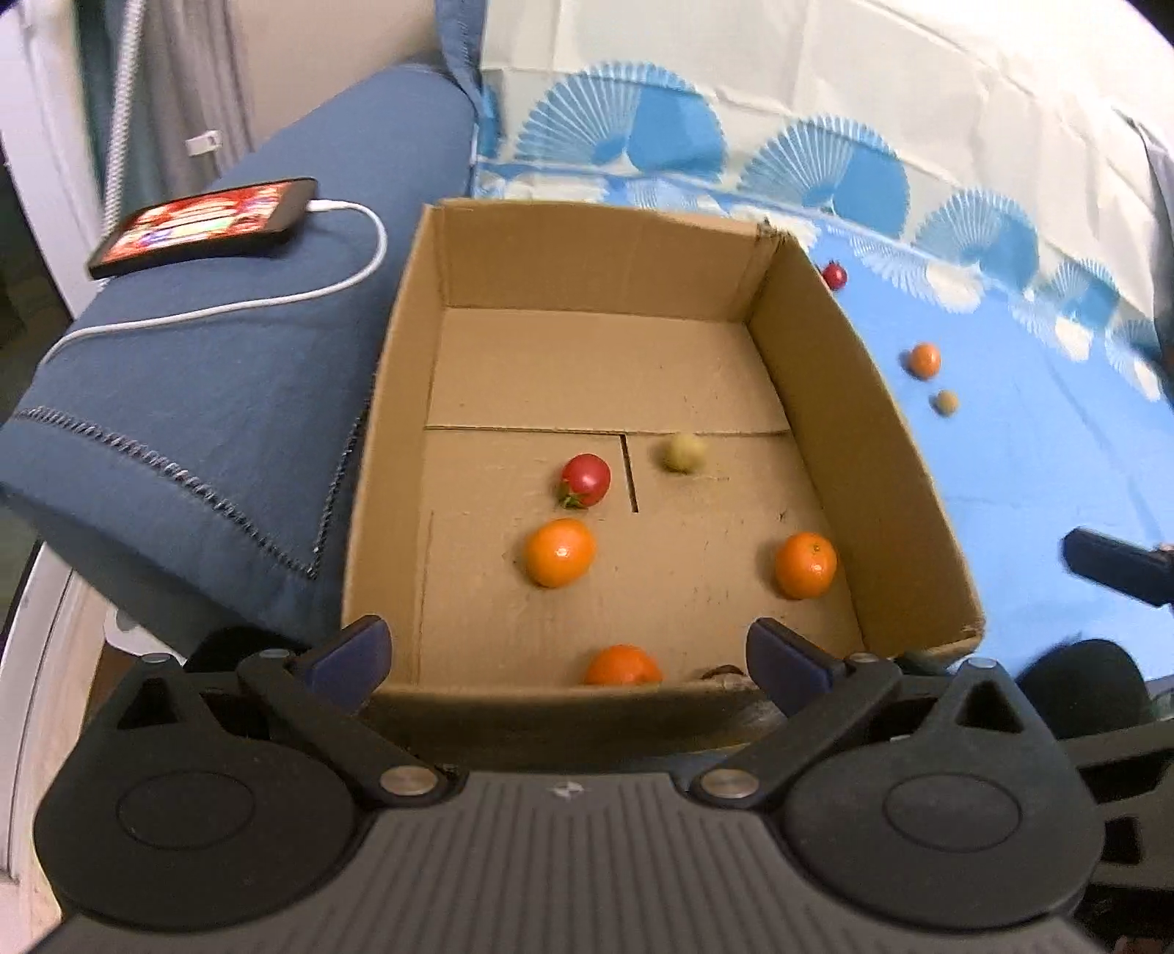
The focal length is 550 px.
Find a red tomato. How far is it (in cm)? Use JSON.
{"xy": [585, 479], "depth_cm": 32.7}
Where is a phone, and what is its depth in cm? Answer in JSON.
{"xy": [206, 224], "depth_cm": 25.1}
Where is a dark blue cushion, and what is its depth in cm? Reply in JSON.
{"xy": [221, 397], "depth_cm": 22.0}
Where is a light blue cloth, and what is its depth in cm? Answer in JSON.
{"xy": [1028, 470], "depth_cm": 43.8}
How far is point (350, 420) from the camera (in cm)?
32.1
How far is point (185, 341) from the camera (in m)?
0.217
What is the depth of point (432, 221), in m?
0.352
